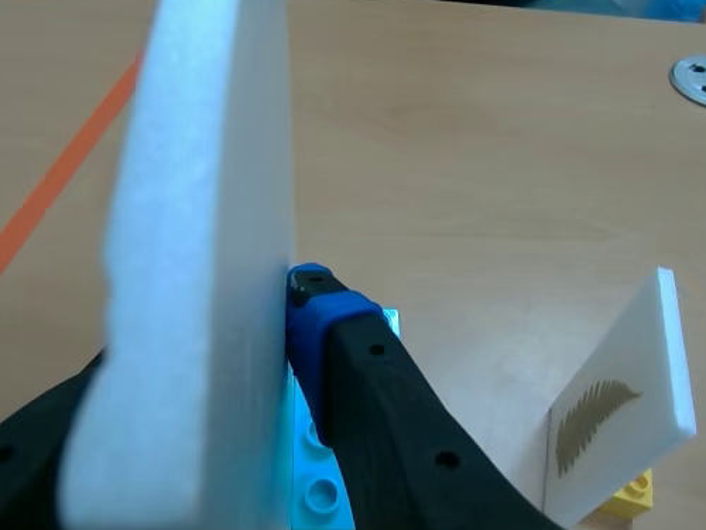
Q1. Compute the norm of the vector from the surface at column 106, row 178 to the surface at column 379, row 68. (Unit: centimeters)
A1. Roughly 24.1 centimetres.

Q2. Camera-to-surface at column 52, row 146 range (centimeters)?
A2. Roughly 40.4 centimetres.

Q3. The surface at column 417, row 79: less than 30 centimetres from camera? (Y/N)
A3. N.

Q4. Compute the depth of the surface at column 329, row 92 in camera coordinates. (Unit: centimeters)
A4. Roughly 45.1 centimetres.

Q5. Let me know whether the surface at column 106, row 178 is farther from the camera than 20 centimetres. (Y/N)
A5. Y.

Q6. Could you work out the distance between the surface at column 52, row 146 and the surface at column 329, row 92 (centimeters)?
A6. Roughly 21.8 centimetres.

